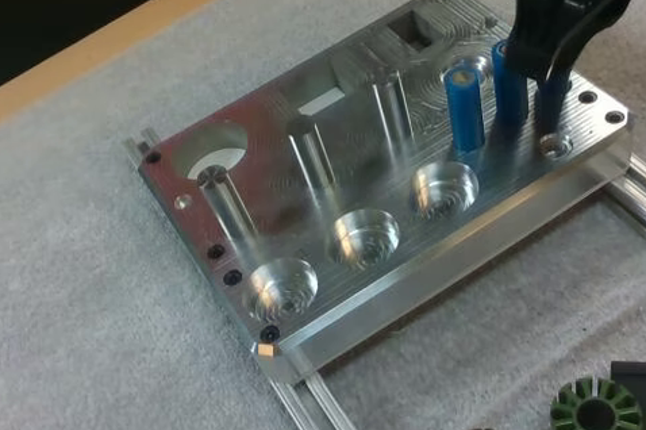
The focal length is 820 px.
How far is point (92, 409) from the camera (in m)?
0.464
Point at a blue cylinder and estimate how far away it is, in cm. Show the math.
Position in the image: (462, 79)
Edge pixels: (460, 65), (468, 150)
Size in the image = √((468 - 460)² + (150 - 65)²) = 85 px
Physical size ≈ 4.6 cm
Depth = focal length · physical size / size in the image = 820 · 4.6 / 85 = 44.4 cm
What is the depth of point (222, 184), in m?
0.418
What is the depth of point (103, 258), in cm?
53.1
